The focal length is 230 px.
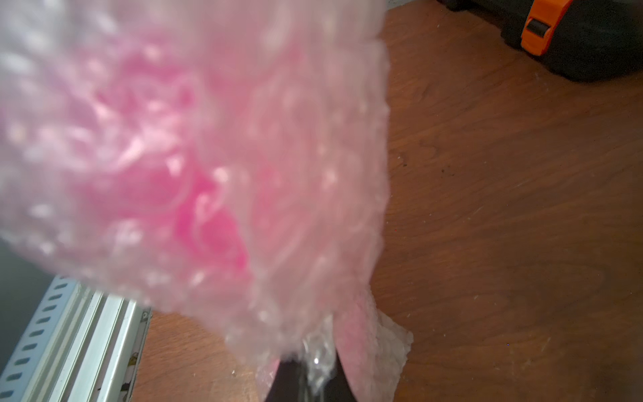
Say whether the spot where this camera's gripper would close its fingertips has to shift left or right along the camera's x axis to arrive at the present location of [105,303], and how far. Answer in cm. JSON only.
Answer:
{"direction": "left", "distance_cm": 21.2}

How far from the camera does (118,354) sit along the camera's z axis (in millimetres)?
199

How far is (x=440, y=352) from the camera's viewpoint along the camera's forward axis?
0.136 m

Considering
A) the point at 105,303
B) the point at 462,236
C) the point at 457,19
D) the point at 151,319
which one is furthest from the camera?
the point at 457,19

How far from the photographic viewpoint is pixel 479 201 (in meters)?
0.176

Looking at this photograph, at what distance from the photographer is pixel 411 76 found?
0.282 m

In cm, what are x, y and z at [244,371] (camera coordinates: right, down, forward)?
(-4.7, 11.5, 16.0)

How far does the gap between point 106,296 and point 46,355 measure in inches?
2.46

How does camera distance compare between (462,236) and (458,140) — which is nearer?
(462,236)

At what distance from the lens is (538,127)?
0.196 m

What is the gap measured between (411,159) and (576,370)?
15.9 cm

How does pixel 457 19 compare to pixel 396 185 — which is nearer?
pixel 396 185

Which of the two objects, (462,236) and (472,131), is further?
(472,131)

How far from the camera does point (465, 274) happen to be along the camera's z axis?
15.3cm

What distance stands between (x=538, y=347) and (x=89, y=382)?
33.2cm

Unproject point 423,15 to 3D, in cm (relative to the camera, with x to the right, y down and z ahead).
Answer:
(17.6, -26.7, 35.3)

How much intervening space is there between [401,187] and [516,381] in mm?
134

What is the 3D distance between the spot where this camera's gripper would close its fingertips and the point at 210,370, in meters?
0.125

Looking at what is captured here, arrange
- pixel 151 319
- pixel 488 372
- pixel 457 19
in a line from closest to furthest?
1. pixel 488 372
2. pixel 151 319
3. pixel 457 19

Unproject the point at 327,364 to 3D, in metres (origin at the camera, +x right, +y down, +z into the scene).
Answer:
(0.005, 0.046, 0.066)

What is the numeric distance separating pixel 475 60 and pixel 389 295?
0.277 metres

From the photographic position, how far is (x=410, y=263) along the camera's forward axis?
0.167 meters

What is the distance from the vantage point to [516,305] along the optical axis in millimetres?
137

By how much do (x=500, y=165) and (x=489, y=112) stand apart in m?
0.064

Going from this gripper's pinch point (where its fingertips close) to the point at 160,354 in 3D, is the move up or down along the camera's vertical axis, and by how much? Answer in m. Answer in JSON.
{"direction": "down", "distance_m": 0.069}

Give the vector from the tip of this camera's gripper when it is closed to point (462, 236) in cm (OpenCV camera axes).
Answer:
(11.1, -2.4, 7.1)

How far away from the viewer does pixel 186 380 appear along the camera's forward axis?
168 mm
